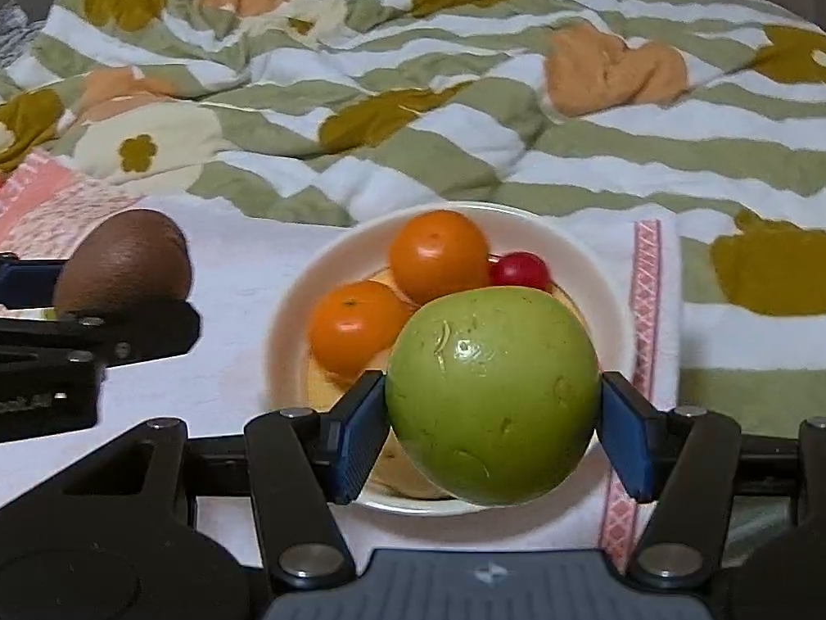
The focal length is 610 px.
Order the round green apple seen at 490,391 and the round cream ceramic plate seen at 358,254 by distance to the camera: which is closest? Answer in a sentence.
Between the round green apple seen at 490,391 and the round cream ceramic plate seen at 358,254, the one more in the foreground is the round green apple.
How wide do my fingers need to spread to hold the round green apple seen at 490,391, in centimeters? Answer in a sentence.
The round green apple seen at 490,391 has a width of 4.5 cm.
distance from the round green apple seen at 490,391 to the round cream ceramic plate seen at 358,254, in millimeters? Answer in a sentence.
The Euclidean distance from the round green apple seen at 490,391 to the round cream ceramic plate seen at 358,254 measures 275 mm.
